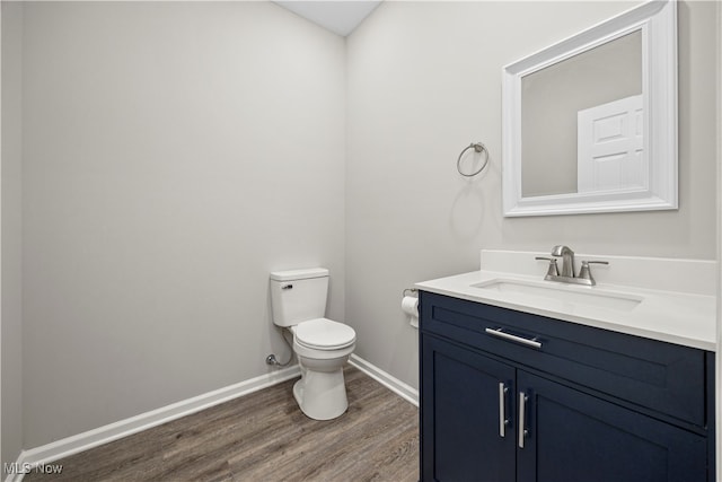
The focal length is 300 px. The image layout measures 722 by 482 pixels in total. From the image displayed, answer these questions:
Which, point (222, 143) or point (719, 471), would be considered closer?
point (719, 471)

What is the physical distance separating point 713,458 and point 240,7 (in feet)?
9.10

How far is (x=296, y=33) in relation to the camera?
218 cm

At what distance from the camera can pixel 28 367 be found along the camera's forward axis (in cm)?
139

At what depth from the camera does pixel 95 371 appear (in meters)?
1.55

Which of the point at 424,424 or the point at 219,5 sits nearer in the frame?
the point at 424,424

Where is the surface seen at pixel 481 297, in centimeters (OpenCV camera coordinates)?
(40, 19, 102)

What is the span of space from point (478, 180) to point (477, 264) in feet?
1.42

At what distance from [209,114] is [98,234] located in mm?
888

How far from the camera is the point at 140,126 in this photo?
1628 millimetres

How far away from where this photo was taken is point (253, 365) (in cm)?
205

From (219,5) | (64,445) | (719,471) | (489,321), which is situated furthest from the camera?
(219,5)

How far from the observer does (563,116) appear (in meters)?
1.29

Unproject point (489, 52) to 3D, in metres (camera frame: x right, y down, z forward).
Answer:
(0.63, -0.93, 1.50)

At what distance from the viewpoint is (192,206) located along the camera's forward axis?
179cm

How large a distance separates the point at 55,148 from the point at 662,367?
7.67 ft

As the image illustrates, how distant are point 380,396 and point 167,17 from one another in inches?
101

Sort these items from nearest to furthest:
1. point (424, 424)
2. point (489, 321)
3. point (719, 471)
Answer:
1. point (719, 471)
2. point (489, 321)
3. point (424, 424)

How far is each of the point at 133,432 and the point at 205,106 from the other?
6.12 ft

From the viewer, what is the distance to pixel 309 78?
225cm

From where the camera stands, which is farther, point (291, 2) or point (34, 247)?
point (291, 2)

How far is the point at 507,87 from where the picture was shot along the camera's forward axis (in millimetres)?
1419

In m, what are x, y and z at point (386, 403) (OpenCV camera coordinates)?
(0.16, 1.01, 1.88)
